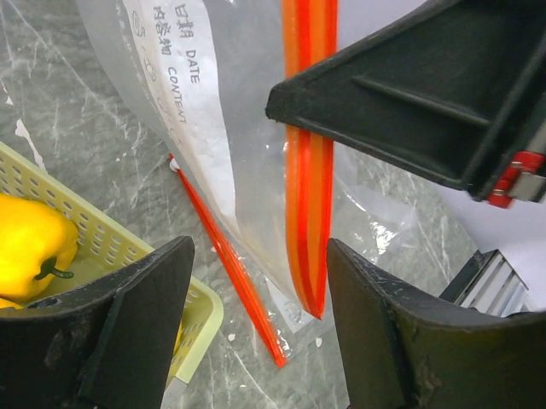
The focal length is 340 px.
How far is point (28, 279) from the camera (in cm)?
22.9
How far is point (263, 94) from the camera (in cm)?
14.2
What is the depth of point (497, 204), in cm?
11.2
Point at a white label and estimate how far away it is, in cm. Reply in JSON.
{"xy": [171, 29], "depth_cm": 12.9}
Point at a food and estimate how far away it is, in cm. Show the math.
Location: (38, 238)
Opposite edges: (38, 202), (38, 293)
Span in the image = 293 − 202 = 91 px
True span ≈ 6.9 cm
Distance = focal length × true span ÷ span in the image = 340 × 6.9 ÷ 91 = 25.8 cm
